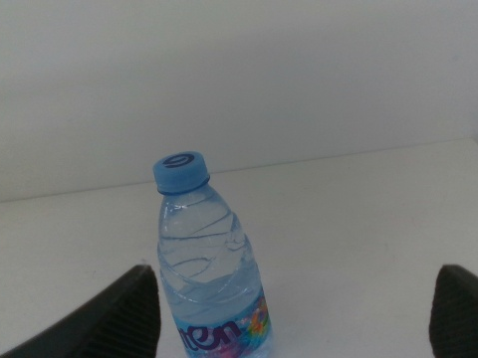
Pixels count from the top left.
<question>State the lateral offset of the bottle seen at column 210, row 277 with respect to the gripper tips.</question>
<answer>Left by 4.5 centimetres.</answer>
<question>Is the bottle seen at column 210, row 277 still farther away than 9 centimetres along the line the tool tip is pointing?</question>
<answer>Yes.</answer>
